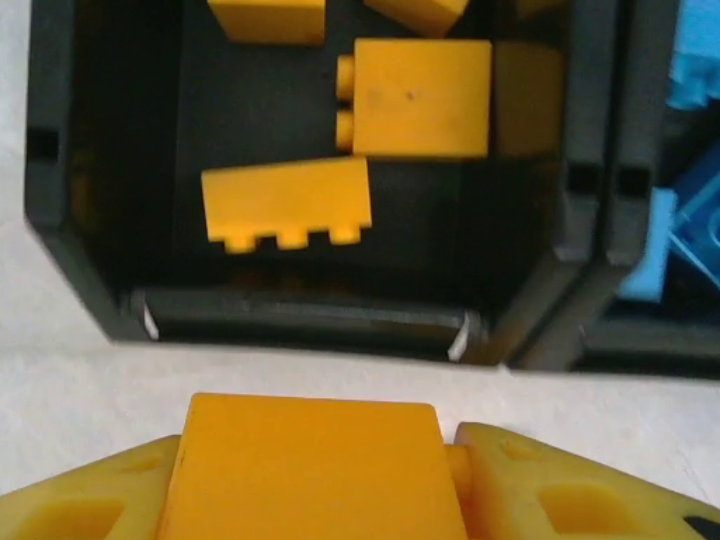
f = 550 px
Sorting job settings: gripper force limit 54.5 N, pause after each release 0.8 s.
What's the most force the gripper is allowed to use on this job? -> 54.5 N
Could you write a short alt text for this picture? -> A gripper holds a yellow-orange toy brick in front of a black bin containing more bricks of the same colour.
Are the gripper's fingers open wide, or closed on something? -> They're closed on a yellow-orange brick.
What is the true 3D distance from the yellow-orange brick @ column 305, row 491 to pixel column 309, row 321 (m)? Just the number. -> 0.09
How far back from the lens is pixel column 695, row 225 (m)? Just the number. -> 0.18
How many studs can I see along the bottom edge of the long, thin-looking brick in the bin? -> Three studs
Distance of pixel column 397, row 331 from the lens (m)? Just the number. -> 0.16
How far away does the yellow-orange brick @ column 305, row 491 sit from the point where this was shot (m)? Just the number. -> 0.07
